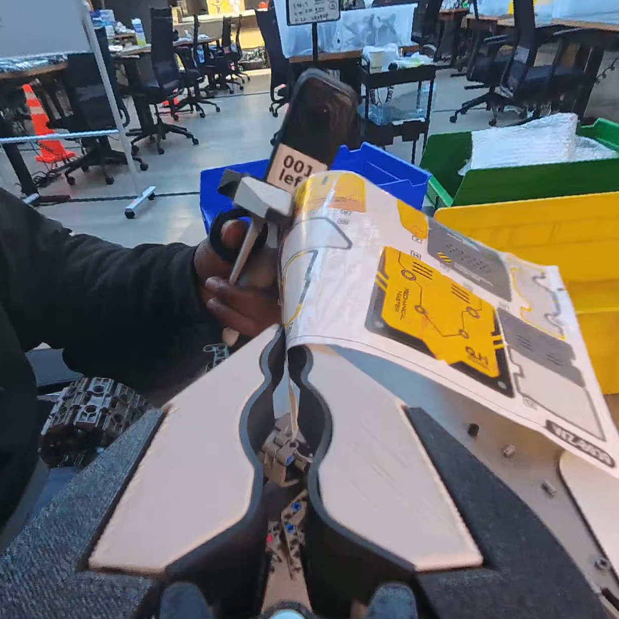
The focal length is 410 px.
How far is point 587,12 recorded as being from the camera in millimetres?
3514

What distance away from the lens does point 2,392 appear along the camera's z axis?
1.045 feet

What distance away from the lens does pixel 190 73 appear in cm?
529.3

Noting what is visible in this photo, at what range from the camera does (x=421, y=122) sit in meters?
2.596

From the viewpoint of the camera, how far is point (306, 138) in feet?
1.046

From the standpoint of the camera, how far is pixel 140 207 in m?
3.016

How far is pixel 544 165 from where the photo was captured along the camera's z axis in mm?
580

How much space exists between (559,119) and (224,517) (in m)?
0.787

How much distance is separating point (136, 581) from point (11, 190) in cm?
400.9

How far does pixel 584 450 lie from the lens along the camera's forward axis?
13.6 cm

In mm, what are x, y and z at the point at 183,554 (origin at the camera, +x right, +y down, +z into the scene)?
(-20, 39, 59)

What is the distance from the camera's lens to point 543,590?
0.056 m

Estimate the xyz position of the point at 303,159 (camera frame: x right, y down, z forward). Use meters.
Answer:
(-0.006, -0.107, 0.326)

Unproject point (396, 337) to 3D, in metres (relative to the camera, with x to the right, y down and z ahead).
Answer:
(0.027, 0.011, 0.133)
